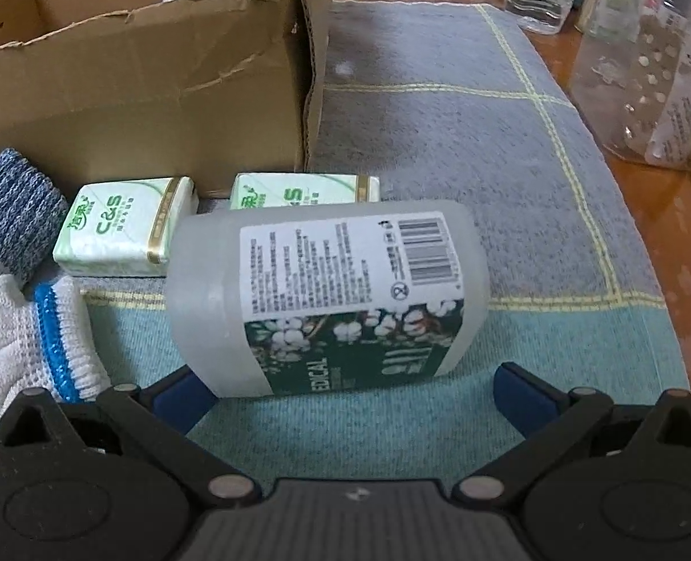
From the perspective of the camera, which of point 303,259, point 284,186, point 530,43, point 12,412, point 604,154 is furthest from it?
point 530,43

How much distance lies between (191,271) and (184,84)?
8.0 centimetres

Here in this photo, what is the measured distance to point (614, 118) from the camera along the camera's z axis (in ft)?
0.725

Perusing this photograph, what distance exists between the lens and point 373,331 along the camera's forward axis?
10.5 cm

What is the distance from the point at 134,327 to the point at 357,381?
0.323 feet

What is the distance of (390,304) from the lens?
0.333 ft

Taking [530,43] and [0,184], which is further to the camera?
[530,43]

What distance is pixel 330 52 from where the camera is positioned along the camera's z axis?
0.899 ft

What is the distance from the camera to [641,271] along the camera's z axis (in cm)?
17.5

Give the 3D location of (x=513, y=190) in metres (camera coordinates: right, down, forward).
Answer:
(0.086, -0.046, 0.201)

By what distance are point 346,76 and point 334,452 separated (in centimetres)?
22.5

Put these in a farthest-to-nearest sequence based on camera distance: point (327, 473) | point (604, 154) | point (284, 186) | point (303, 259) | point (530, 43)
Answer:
1. point (530, 43)
2. point (604, 154)
3. point (284, 186)
4. point (327, 473)
5. point (303, 259)

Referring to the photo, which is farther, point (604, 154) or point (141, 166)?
point (604, 154)

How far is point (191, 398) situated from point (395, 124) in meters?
0.182

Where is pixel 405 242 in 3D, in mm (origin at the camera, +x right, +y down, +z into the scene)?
(15, -10, 105)

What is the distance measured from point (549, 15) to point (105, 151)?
37.6cm

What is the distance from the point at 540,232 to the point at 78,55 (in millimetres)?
213

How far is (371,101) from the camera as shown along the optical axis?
0.783ft

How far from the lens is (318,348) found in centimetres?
10.7

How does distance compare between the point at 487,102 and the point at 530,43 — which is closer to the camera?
the point at 487,102

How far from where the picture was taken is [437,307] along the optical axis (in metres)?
0.103

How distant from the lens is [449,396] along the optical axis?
14.8cm

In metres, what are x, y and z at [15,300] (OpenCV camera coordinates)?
(-0.130, 0.009, 0.129)
